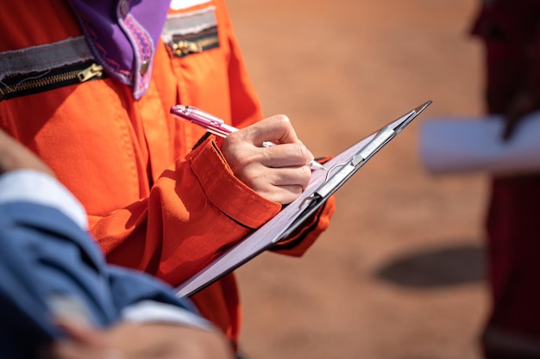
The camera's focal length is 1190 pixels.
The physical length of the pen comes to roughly 147 mm.
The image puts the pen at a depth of 1044 mm.
